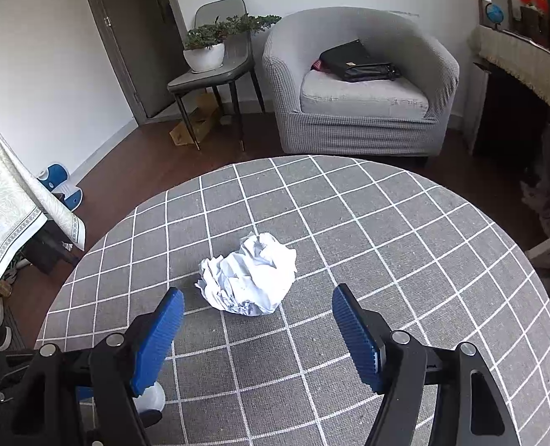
Q: Estimate the camera's range to point (80, 179). Use a full sentence.
A: The camera is separated from point (80, 179) by 5.1 feet.
Q: is point (205, 164) closer than 1.8 feet to the camera
A: No
Q: Let me know the depth of point (470, 185). Use a full sentence.
A: Point (470, 185) lies at roughly 2.9 feet from the camera.
Q: Let me check the distance from point (80, 179) to point (205, 164). Use a full sentence.
A: A straight line from point (80, 179) to point (205, 164) would be 4.0 feet long.
